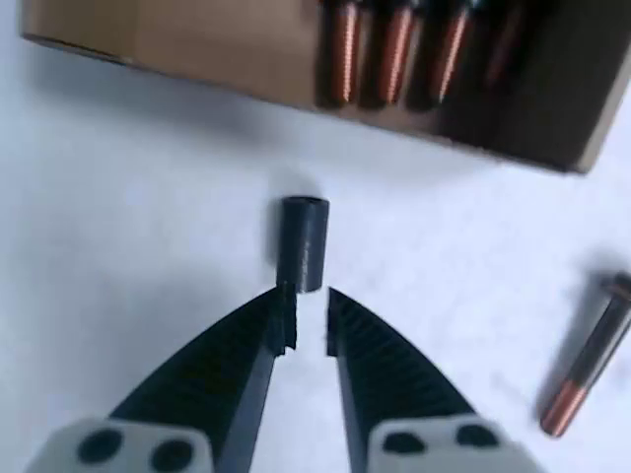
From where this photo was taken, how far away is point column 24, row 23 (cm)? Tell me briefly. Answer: Seen from the camera, point column 24, row 23 lies at a depth of 11.2 centimetres.
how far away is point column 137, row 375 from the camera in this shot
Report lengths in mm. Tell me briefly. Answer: The distance between the lens and point column 137, row 375 is 200 millimetres.
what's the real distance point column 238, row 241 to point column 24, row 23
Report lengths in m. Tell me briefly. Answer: The 3D distance between point column 238, row 241 and point column 24, row 23 comes to 0.097 metres.
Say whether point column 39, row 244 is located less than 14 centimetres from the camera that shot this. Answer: no
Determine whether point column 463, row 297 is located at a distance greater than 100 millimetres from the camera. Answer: yes
